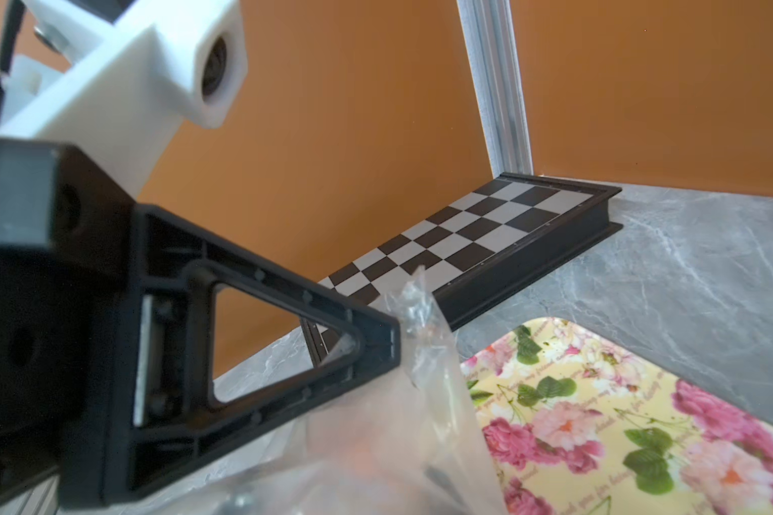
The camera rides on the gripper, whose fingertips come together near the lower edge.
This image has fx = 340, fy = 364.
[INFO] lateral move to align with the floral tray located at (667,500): Right by 6 inches
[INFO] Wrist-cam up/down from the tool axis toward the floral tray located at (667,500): Down
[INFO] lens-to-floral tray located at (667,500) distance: 6 inches
